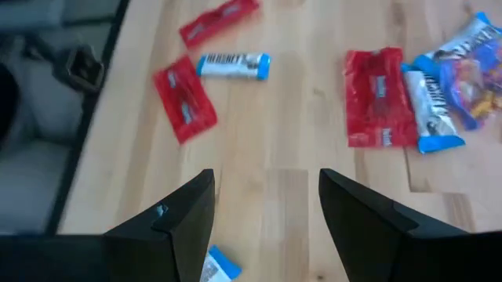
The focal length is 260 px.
Question: Suppose a robot must pull the red candy at [380, 114], not push it, so it lines up with the image centre. Which side of the red candy at [380, 114] should the gripper hold, left or right?
Answer: left

Question: Which way would a fan aimed from the red candy at [380, 114] at the long red sweet at [216, 19] push the air, right or left as seen by the camera?
Answer: left

